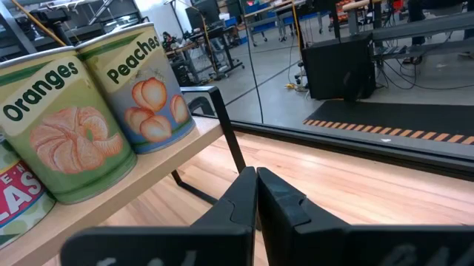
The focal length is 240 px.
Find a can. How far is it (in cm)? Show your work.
Location: (63, 133)
Opposite edges: (19, 57), (98, 193)
Apparent span = √((98 - 19)² + (193 - 57)²) = 157 px
Real span ≈ 9.9 cm
Depth = focal length · real span / apparent span = 240 · 9.9 / 157 = 15.1 cm
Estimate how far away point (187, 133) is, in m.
0.23
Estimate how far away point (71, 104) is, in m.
0.16
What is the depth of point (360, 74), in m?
2.49
